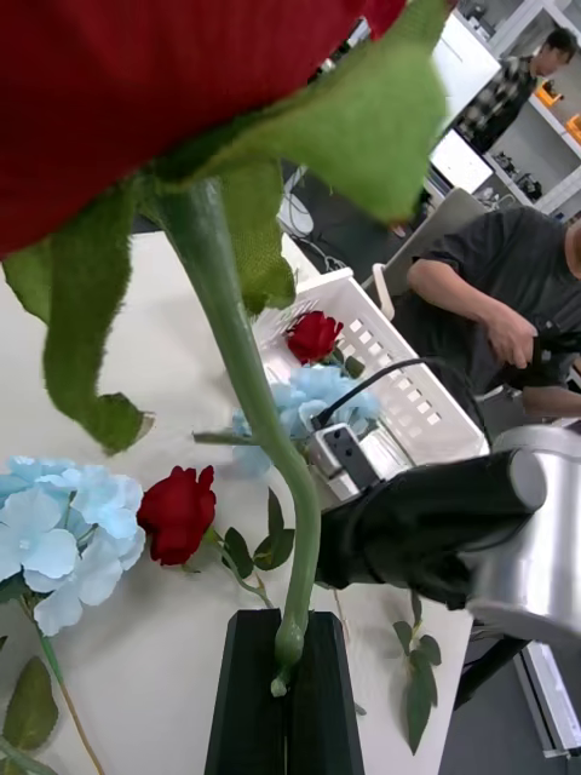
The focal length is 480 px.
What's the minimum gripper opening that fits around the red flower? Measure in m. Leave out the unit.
0.081
